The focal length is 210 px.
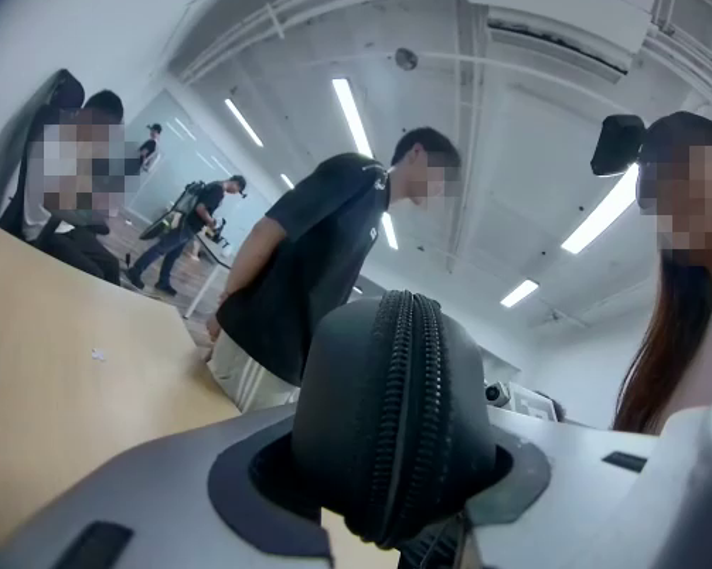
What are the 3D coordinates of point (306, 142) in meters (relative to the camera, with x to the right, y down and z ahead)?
(-1.026, -2.819, 3.806)

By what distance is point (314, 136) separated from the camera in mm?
3534

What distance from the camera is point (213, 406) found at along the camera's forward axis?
405 millimetres

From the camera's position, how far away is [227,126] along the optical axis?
367.9 cm

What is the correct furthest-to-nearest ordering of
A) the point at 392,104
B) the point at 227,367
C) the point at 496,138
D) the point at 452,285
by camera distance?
the point at 452,285, the point at 392,104, the point at 496,138, the point at 227,367

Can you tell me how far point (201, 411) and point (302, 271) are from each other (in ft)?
1.304

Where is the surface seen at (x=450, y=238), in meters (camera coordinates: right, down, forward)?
(1.540, -0.769, 3.252)

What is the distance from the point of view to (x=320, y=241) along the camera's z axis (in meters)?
0.554

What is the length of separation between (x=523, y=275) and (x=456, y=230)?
1296 millimetres

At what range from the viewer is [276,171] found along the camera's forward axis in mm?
4771

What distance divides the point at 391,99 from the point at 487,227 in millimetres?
2140

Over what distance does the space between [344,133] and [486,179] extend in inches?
91.08

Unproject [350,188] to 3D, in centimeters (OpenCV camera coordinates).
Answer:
(-1.8, -25.7, 55.0)

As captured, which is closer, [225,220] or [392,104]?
[392,104]

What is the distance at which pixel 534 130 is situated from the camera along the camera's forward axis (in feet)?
4.495

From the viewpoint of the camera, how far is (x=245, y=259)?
52.4 centimetres

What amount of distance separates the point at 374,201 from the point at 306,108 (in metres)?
3.763

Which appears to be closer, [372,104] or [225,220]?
[372,104]

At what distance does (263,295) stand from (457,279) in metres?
4.163

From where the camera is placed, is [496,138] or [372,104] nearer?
[496,138]

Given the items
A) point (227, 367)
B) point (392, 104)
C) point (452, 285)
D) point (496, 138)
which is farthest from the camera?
point (452, 285)

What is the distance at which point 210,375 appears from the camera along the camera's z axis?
1.640 ft

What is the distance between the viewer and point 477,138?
183.4 centimetres
